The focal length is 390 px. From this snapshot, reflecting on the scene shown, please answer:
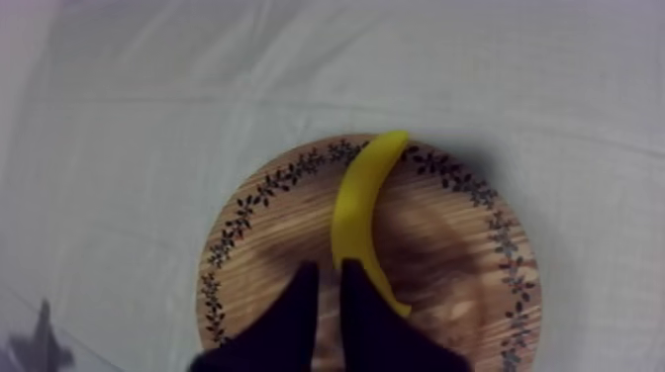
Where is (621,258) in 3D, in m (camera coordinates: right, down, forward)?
(0.240, 0.061, 0.265)

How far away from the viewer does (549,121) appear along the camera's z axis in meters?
0.300

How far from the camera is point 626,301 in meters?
0.257

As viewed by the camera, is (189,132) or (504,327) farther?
(189,132)

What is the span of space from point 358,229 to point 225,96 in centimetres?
20.5

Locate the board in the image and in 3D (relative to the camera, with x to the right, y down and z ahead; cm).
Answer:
[446,258], at (8.3, 5.7, 29.9)

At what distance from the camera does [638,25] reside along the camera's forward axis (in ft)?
0.945

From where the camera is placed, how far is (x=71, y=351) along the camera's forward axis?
1.273ft

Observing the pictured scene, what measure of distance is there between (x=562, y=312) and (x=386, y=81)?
0.256 meters

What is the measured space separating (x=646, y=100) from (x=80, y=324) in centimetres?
68.9

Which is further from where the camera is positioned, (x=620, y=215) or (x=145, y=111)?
(x=145, y=111)

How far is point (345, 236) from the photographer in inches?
11.36

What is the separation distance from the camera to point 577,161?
0.946 feet

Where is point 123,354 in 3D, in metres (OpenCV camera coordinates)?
(-0.257, 0.195, 0.365)

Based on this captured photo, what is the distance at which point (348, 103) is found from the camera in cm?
34.5

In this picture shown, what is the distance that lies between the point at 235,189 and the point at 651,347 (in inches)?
16.64

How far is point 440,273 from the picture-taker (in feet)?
0.981

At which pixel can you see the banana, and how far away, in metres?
(361,213), 0.289 metres

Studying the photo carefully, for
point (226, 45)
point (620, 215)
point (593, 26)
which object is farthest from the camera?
point (226, 45)
